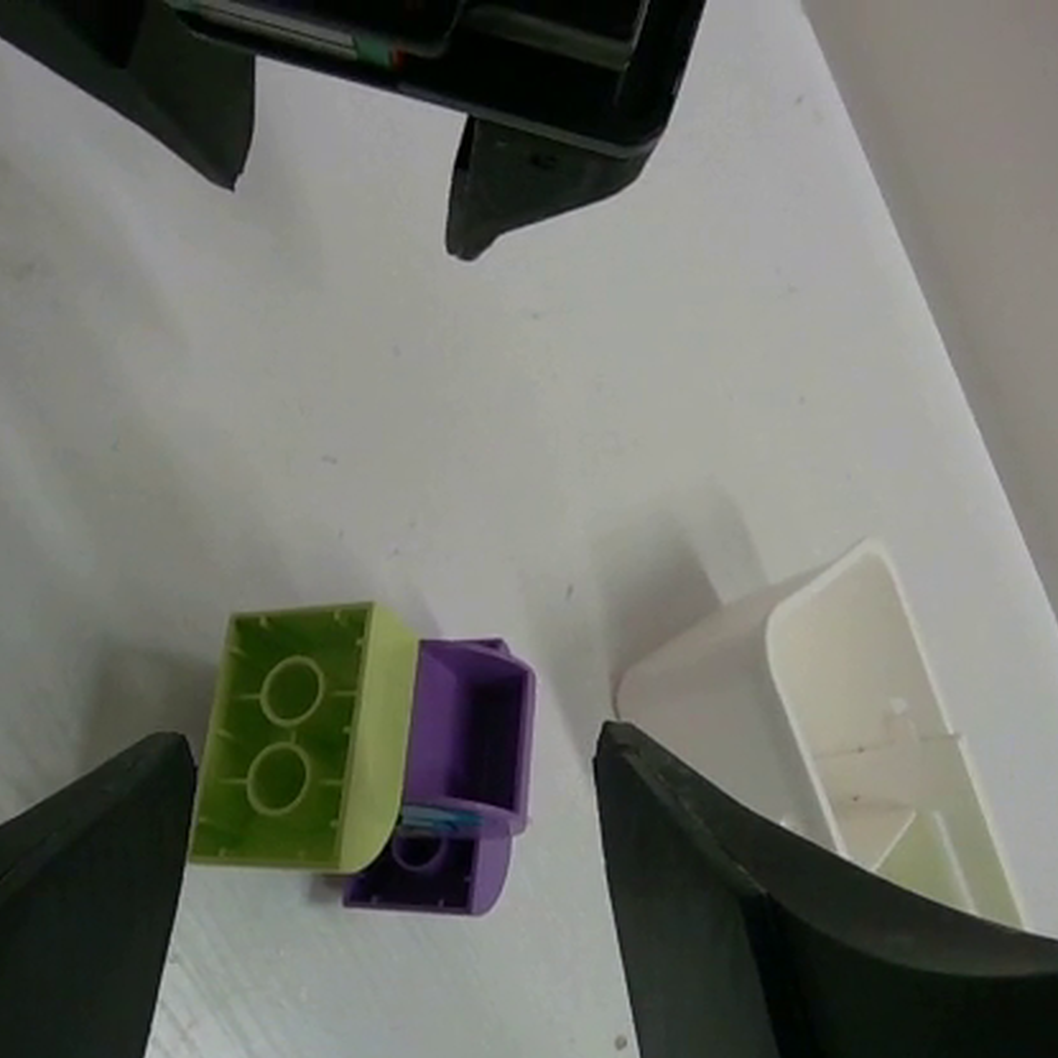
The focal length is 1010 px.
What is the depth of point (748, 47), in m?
0.498
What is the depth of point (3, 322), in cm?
20.7
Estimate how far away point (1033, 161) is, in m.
0.558
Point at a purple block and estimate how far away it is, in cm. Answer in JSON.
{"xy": [478, 689], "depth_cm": 21.2}
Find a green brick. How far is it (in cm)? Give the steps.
Position in the image: (302, 776)
Opposite edges: (291, 869), (320, 608)
Apparent size = √((320 − 291)² + (869 − 608)²) = 263 px
Real size ≈ 4.6 cm
Depth = focal length × real size ÷ apparent size = 1010 × 4.6 ÷ 263 = 17.7 cm
